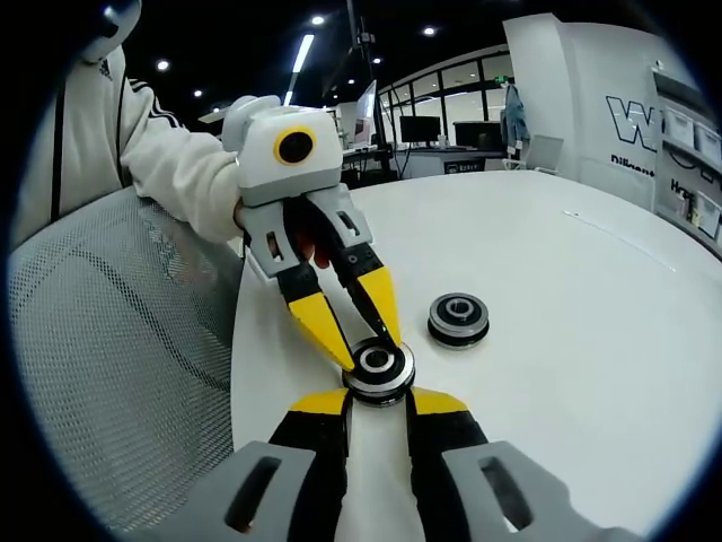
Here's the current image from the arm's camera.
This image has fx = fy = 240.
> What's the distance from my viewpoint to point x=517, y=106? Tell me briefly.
Point x=517, y=106 sits 155 centimetres from the camera.
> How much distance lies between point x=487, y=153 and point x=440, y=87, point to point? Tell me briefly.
The segment joining point x=487, y=153 and point x=440, y=87 has a length of 245 centimetres.
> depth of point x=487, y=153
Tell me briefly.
The camera is separated from point x=487, y=153 by 194 centimetres.
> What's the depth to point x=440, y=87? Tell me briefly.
Measured from the camera, point x=440, y=87 is 313 centimetres away.
